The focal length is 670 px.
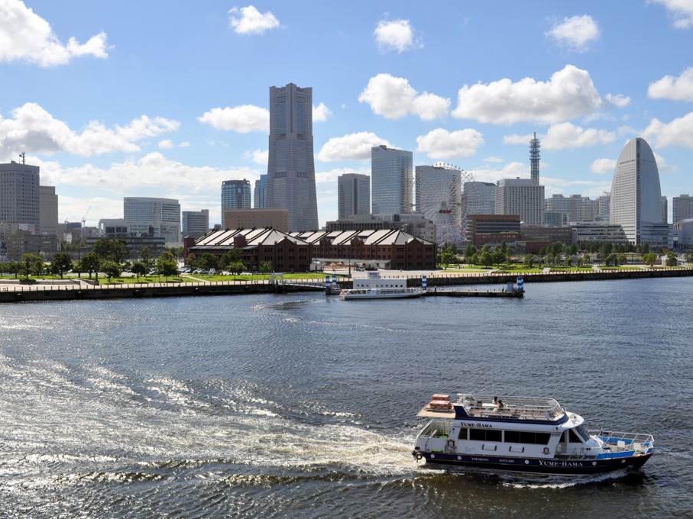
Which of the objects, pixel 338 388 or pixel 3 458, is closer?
pixel 3 458

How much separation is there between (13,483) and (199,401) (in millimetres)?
15430

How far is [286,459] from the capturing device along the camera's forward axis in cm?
3705

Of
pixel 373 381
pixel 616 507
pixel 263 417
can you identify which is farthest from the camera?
pixel 373 381

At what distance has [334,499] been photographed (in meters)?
32.9

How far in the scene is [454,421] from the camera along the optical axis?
3740 cm

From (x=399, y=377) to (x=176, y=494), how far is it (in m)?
25.5

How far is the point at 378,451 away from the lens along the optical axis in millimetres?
38268

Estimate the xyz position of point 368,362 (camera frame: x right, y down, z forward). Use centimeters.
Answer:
(203, 949, 6150)

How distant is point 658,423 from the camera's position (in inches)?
1714

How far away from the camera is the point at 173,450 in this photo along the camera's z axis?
3796 cm

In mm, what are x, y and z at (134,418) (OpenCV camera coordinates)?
(-13891, 10471, 43461)

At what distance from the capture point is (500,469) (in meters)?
36.5

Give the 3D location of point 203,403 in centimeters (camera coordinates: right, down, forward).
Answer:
(-1018, 1027, 4727)

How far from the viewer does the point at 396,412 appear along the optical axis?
4525cm

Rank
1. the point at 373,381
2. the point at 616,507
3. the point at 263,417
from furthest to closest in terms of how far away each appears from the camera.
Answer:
the point at 373,381, the point at 263,417, the point at 616,507

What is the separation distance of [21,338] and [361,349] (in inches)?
1481

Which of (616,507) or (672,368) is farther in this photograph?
(672,368)

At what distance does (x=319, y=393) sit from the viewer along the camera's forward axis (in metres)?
50.0

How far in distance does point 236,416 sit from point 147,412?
6.14 m

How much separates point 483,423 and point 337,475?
27.7 ft

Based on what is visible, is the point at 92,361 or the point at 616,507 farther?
the point at 92,361

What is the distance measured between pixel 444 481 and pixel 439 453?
1697 mm
